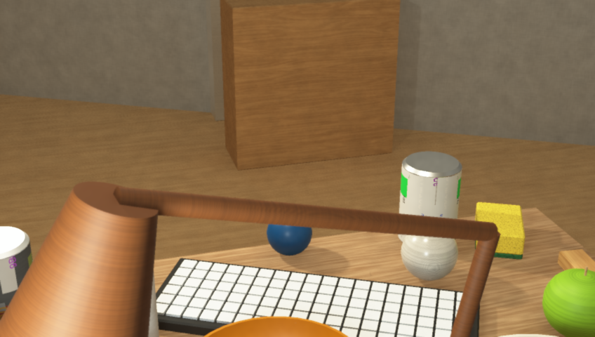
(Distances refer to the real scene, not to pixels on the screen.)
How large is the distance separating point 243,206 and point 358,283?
54.4 cm

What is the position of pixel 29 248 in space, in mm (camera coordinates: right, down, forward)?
(-267, 80, 807)

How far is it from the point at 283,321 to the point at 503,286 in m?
0.299

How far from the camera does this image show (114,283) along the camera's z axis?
14.22 inches

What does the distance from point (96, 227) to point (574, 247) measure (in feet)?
2.670

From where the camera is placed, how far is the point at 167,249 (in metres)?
2.717

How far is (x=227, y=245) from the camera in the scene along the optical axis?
274.3 cm

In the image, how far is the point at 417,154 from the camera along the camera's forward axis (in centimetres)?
102.9

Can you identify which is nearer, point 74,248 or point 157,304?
point 74,248

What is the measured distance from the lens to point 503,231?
1006 mm

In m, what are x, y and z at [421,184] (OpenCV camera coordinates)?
(0.151, 0.019, 0.986)

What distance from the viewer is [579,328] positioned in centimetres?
82.5

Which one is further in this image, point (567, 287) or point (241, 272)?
point (241, 272)

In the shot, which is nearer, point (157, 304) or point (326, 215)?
point (326, 215)

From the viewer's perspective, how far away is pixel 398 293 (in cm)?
90.8

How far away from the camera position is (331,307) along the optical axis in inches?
34.72

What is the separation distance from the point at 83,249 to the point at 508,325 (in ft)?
2.067

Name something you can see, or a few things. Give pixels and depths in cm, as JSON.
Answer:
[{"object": "ball", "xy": [288, 239], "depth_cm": 98.3}, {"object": "sponge", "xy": [506, 226], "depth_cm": 101.7}, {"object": "keyboard", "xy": [303, 295], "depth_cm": 90.3}, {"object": "can", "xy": [430, 185], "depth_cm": 98.3}]
